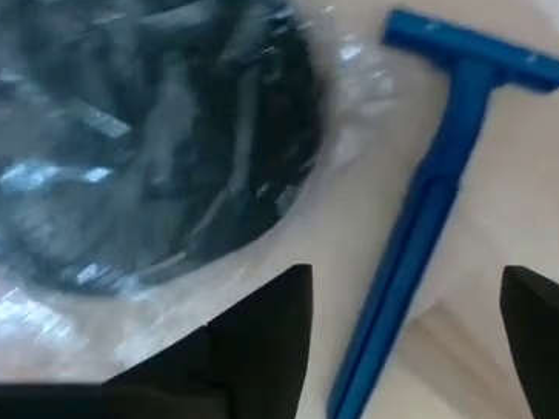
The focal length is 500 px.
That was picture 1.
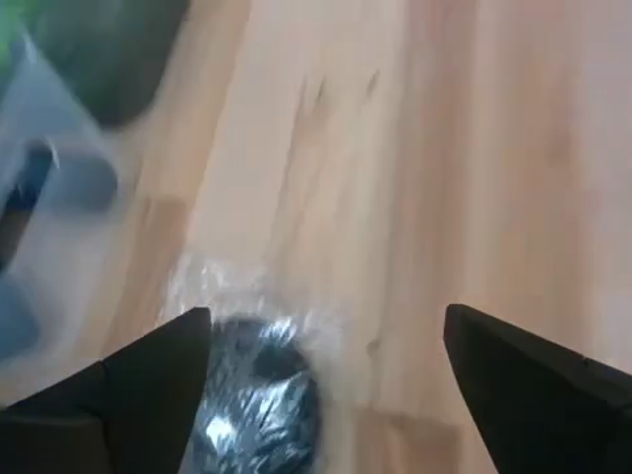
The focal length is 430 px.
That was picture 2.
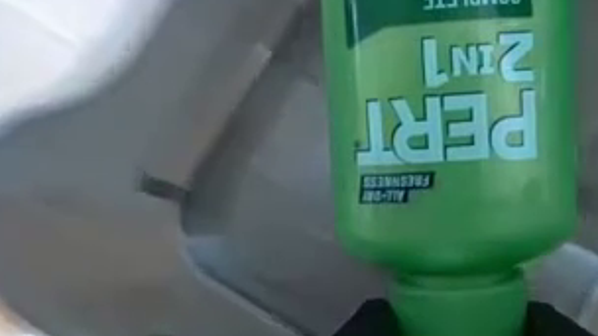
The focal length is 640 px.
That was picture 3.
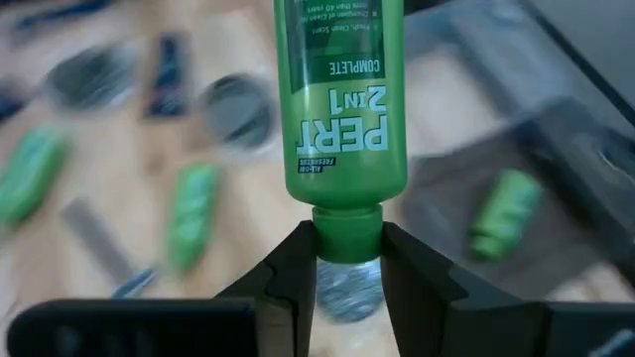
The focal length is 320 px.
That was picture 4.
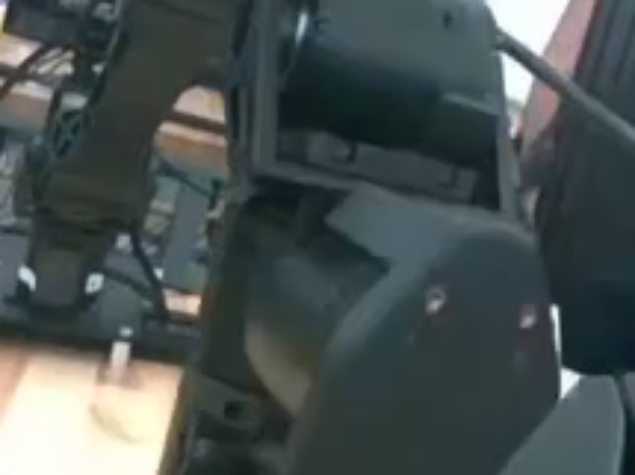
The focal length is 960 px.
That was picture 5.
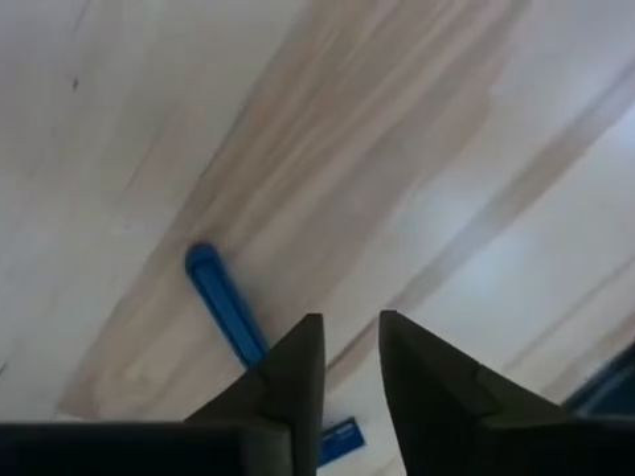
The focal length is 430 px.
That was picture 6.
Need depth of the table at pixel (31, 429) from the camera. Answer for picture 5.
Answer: roughly 61.7 cm
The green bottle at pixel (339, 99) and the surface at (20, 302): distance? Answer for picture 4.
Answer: roughly 36.8 cm
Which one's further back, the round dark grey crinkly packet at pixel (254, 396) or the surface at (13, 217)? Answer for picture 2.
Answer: the surface at (13, 217)
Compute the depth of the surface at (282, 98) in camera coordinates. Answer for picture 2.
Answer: roughly 24.2 cm
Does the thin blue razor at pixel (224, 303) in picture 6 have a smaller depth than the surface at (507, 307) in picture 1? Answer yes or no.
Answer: no
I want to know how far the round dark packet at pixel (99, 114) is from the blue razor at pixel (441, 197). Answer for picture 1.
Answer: roughly 7.7 cm
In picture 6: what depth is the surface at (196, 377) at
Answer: roughly 15.6 cm
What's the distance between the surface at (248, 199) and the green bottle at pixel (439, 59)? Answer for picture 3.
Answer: roughly 12.3 cm
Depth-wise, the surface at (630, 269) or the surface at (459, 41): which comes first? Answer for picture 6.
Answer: the surface at (459, 41)
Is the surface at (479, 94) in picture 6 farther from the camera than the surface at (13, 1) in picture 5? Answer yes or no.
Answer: no
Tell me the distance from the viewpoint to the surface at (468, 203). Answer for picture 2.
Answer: roughly 19.8 cm
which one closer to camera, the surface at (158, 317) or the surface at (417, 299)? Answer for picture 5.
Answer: the surface at (417, 299)
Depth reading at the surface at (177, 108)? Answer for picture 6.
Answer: roughly 11.0 cm
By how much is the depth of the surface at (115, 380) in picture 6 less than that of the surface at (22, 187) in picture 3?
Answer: 6.2 cm
